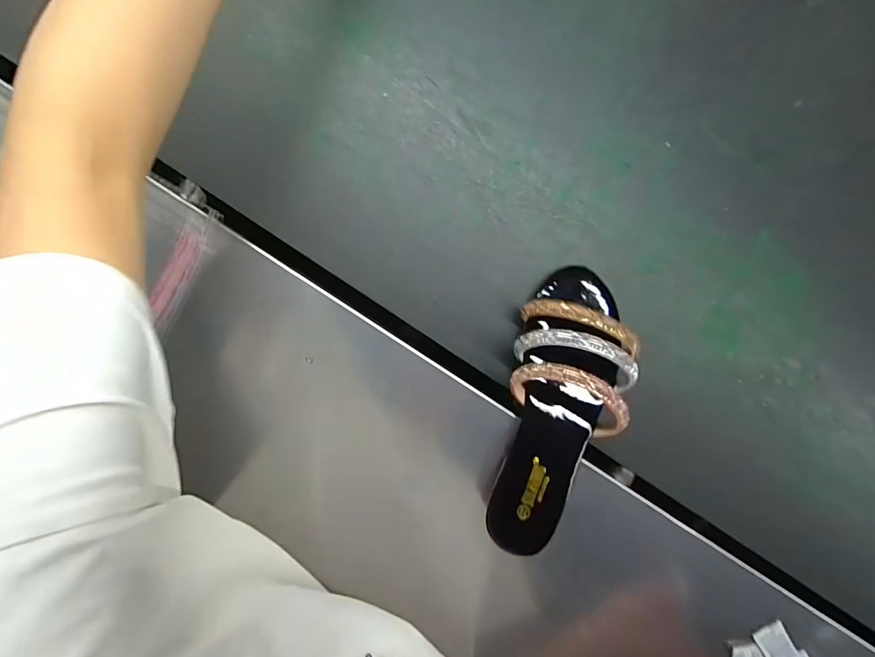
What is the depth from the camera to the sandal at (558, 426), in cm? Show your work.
Edges: (582, 265), (534, 555)
Physical size parallel to the image plane ≈ 25.1 cm
Size in pixels = √((582 - 534)² + (555 - 265)²) = 294 px
Focal length ≈ 430 px
Distance from the camera = focal length · physical size / size in pixels = 430 · 25.1 / 294 = 36.7 cm
